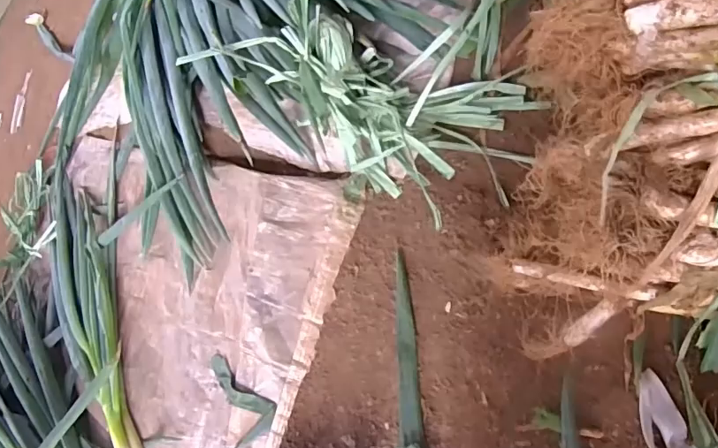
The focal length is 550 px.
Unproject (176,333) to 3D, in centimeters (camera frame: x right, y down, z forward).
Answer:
(-31.1, 16.3, 85.4)

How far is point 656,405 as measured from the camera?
55.0 cm

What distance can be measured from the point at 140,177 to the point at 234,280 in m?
0.348

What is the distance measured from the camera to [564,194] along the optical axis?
0.567 meters

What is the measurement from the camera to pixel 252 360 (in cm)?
77.6

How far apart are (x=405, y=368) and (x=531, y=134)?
0.353m

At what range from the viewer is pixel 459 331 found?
2.203 feet

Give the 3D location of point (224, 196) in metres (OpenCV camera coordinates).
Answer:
(-0.223, -0.048, 0.876)

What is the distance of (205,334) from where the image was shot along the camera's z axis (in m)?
0.842

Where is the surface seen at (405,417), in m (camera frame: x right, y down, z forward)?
(0.051, 0.244, 0.663)

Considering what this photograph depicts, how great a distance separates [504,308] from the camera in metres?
0.653

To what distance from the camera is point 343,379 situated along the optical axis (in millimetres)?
727

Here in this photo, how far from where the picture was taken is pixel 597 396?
0.580 metres

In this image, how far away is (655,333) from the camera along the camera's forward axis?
0.578 meters
